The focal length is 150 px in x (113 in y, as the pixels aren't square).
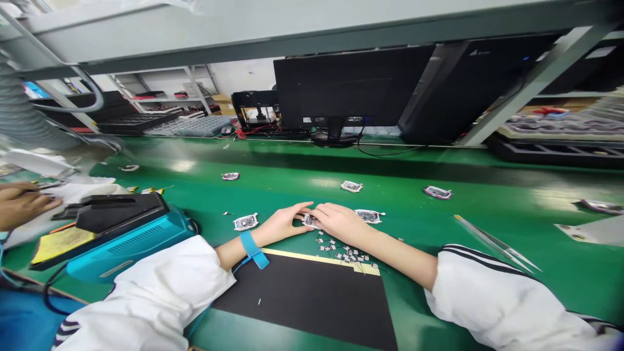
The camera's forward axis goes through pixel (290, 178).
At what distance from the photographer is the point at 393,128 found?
667 mm

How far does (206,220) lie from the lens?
0.35 m

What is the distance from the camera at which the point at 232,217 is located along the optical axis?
353mm

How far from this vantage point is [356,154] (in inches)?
24.70

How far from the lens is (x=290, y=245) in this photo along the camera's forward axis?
28.7cm

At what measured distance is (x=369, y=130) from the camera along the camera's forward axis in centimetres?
66.2

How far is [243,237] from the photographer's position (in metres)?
0.27

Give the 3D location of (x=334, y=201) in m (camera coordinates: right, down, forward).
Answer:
(0.110, 0.075, 0.374)

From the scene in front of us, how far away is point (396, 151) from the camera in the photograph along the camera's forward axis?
0.57m

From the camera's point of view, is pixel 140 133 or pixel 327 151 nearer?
pixel 327 151

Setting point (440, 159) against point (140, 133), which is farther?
point (140, 133)

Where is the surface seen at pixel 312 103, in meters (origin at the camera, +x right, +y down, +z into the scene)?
(0.082, -0.362, 0.553)

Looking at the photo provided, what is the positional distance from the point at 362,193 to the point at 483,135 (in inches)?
20.99

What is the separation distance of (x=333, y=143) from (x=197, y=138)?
2.320 ft

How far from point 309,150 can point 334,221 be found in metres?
0.52

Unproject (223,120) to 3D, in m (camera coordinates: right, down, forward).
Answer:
(-0.398, -0.459, 0.900)

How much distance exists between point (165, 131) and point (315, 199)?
0.99 meters

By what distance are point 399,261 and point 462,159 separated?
65.6cm

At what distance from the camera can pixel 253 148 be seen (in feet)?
2.96

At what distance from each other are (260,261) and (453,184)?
55.7 centimetres
